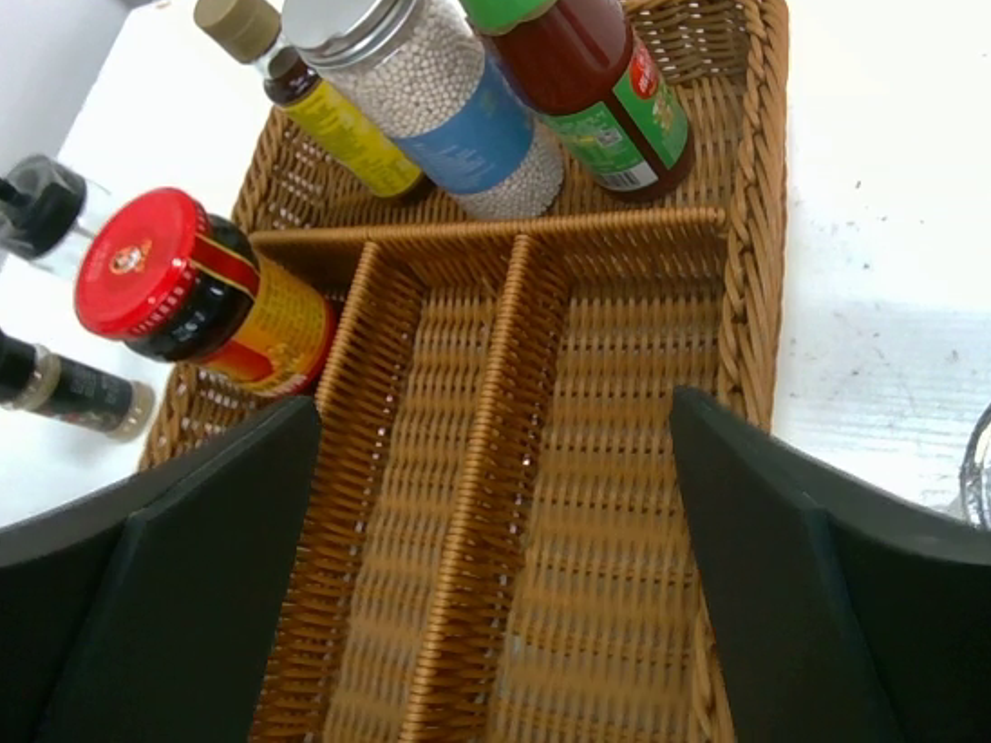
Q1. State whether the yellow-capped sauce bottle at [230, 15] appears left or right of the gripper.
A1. Left

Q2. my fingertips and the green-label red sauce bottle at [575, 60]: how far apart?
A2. ~15.8 cm

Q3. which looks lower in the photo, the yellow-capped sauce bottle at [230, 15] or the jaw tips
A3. The jaw tips

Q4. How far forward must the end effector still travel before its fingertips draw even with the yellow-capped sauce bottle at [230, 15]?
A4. ~20.3 cm

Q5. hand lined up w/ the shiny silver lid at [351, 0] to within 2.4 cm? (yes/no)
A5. No

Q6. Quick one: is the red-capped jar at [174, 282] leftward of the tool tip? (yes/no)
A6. Yes

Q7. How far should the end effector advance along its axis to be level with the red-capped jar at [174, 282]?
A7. ~10.0 cm

